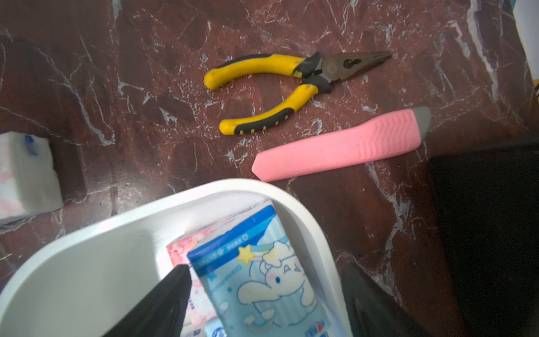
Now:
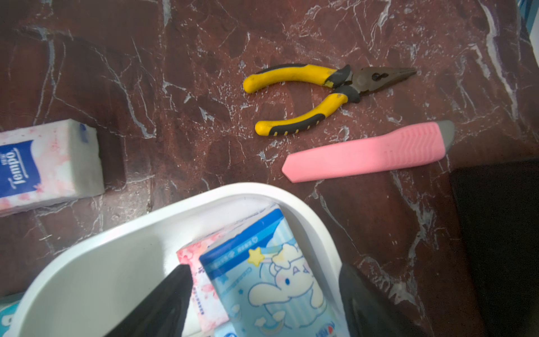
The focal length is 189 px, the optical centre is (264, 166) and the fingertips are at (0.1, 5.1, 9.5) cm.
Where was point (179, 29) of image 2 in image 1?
[132, 21]
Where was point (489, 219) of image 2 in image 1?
[464, 208]
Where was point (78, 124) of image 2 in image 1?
[22, 136]
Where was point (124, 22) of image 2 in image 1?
[69, 17]
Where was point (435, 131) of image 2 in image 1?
[410, 118]
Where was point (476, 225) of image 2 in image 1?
[451, 214]
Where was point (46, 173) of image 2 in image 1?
out of view
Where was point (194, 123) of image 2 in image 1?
[155, 125]
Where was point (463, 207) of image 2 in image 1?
[439, 196]
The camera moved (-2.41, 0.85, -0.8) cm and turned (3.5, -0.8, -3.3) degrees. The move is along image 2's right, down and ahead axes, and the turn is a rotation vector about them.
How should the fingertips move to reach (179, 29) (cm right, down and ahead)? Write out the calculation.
Same point in image 1: (132, 21)
Lens distortion: small
Corrected for the turn = (132, 21) rotated by (-3.5, 0.8, 3.3) degrees = (149, 33)
Shift in x = 149 − 179 = -30 px
Pixels from centre = 149 − 264 = -115 px
Depth = (focal length × move right − pixels from centre × move ahead) ÷ shift = (189 × (-2.41) − (-115) × (-0.8)) ÷ (-30) = (-455.49 − 92) ÷ (-30) = -547.49 ÷ (-30) = 18.2 cm
Right of the camera ≈ -8.2 cm
Down from the camera ≈ -12.3 cm
Offset = (right, down, depth) − fingertips = (-8.2, -12.3, 18.2) − (0.1, 5.1, 9.5) = (-8.3, -17.4, 8.7) cm
Would closing now pinch that exact spot? no
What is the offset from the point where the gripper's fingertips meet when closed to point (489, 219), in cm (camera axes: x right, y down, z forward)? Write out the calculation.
Same point in image 1: (464, 208)
Lens distortion: small
Corrected for the turn = (464, 208) rotated by (-3.5, 0.8, 3.3) degrees = (470, 233)
Shift in x = 470 − 489 = -19 px
Pixels from centre = 470 − 264 = 206 px
Depth = (focal length × move right − pixels from centre × move ahead) ÷ shift = (189 × (-2.41) − 206 × (-0.8)) ÷ (-19) = (-455.49 − (-164.8)) ÷ (-19) = -290.69 ÷ (-19) = 15.3 cm
Right of the camera ≈ 18.2 cm
Down from the camera ≈ 4.1 cm
Offset = (right, down, depth) − fingertips = (18.2, 4.1, 15.3) − (0.1, 5.1, 9.5) = (18.1, -1.0, 5.8) cm
Would closing now pinch that exact spot? no
